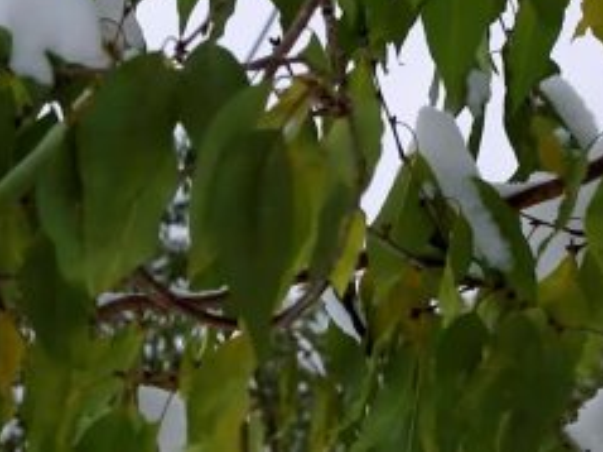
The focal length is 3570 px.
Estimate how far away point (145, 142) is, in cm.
115.7
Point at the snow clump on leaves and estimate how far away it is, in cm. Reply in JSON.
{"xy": [16, 3], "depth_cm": 123.5}
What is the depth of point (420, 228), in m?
1.570
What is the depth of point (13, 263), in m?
1.203
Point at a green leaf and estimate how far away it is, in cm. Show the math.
Pixel: (114, 175)
Opposite edges: (81, 286), (150, 56)
Apparent size = sqrt((150 - 81)^2 + (286 - 56)^2) = 240 px
True size: about 7.7 cm
Distance from the camera = focal length * true size / apparent size = 3570 * 7.7 / 240 = 114.5 cm
